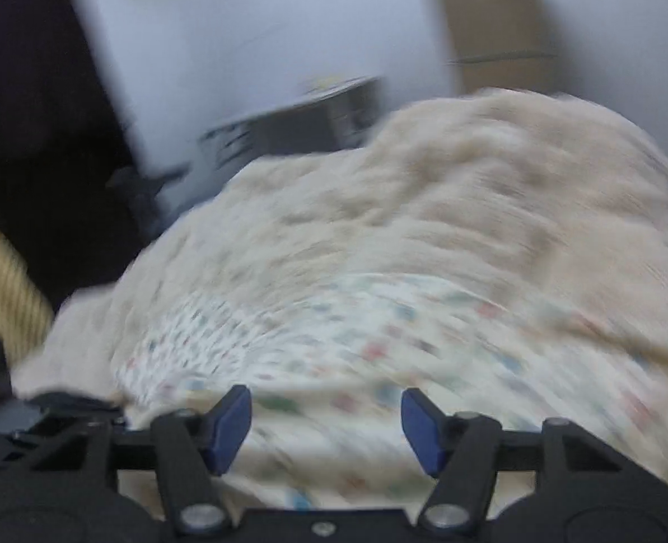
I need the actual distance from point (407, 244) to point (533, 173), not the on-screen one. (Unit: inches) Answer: About 8.3 inches.
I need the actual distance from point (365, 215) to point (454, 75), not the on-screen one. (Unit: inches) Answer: About 35.4 inches.
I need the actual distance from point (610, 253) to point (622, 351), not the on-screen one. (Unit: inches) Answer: About 5.7 inches.
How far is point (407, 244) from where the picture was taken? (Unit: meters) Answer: About 0.453 meters.
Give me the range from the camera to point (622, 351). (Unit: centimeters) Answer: About 25.6 centimeters.
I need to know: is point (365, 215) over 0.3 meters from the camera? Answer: Yes.
